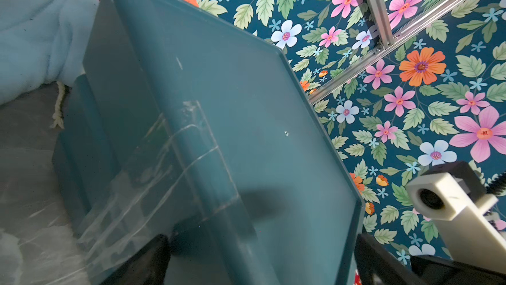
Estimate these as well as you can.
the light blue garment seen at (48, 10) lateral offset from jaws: left 0.221 m
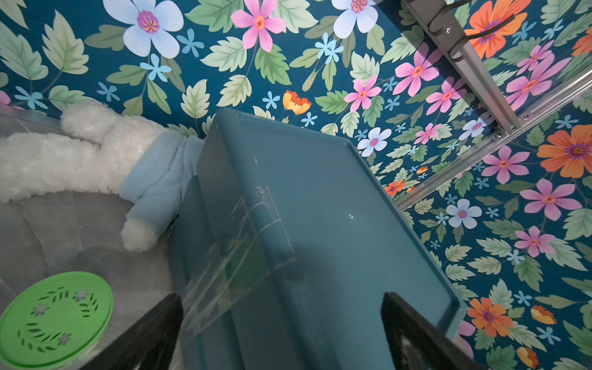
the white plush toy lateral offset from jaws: left 0.190 m
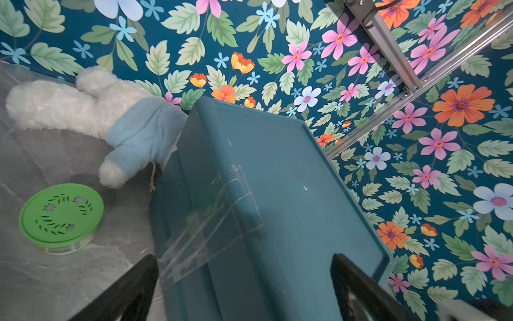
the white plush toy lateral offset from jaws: left 0.210 m
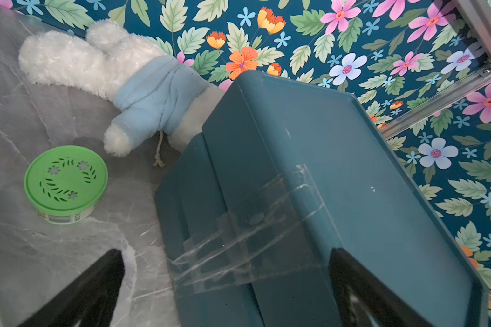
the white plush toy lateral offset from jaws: left 0.152 m
